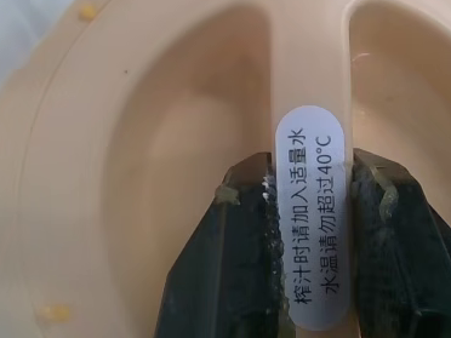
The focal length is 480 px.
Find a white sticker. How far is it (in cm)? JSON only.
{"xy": [313, 199], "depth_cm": 8.8}
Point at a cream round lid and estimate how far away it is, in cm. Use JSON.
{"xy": [358, 9], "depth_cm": 10.5}
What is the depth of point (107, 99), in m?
0.104
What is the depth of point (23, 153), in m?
0.102
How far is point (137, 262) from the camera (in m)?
0.105
